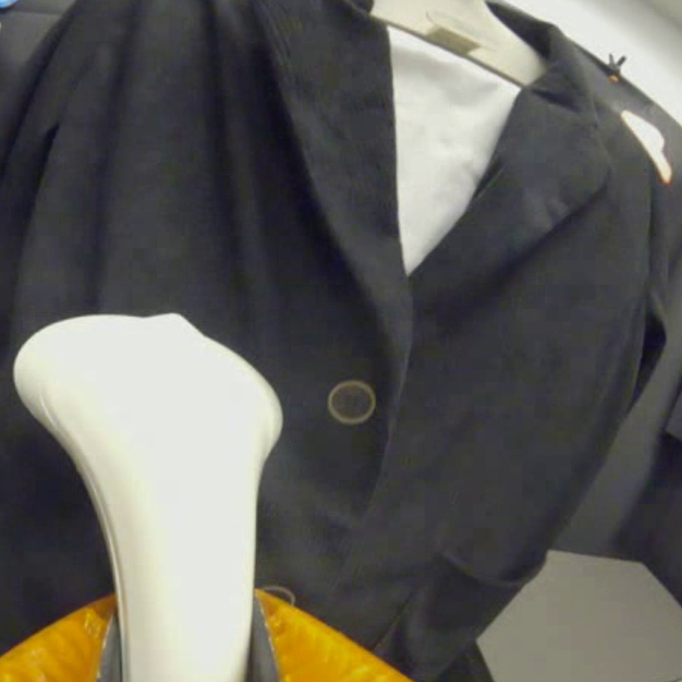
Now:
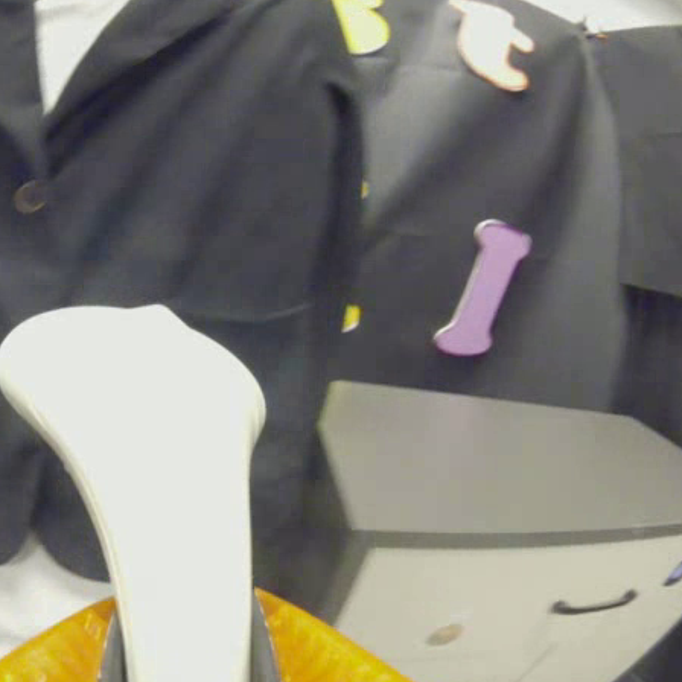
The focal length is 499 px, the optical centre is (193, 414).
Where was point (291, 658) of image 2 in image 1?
on the gripper
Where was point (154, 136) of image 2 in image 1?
[522, 336]
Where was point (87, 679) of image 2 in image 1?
on the gripper
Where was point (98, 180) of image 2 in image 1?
[448, 382]
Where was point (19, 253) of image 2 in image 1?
[314, 464]
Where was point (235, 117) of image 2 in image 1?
[590, 332]
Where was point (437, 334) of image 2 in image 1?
hidden
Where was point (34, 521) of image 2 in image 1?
out of view
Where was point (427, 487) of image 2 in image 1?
out of view
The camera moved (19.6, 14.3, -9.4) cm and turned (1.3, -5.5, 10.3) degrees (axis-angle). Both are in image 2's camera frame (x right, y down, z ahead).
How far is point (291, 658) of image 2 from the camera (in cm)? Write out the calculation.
Match in image 1: it moves with the camera, so can't triangulate
Estimated depth ≈ 10.3 cm
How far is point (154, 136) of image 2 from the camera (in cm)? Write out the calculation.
Match in image 1: (522, 336)
Lens distortion: too large to triangulate
Estimated depth ≈ 28.3 cm
